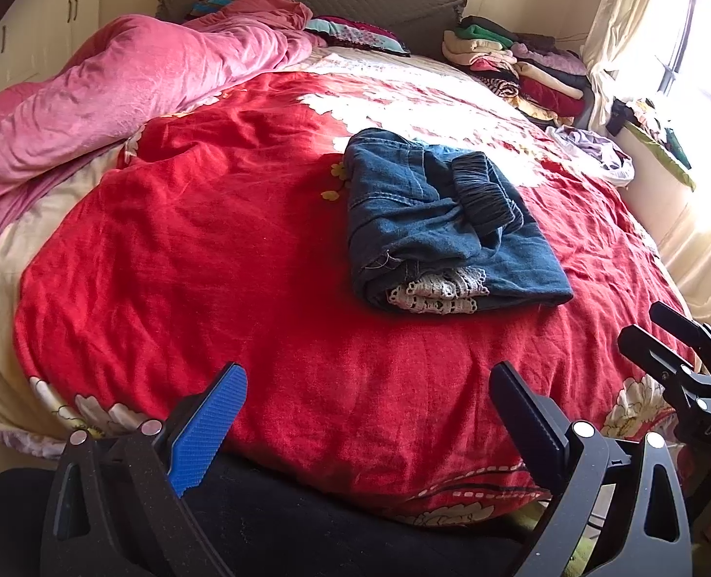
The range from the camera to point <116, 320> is 16.0 centimeters.
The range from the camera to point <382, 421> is 16.1 centimeters.
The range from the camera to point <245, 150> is 30.1 centimeters.
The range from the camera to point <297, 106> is 33.6 centimeters.
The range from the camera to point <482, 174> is 22.5 centimeters.
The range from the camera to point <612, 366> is 20.1 centimeters.
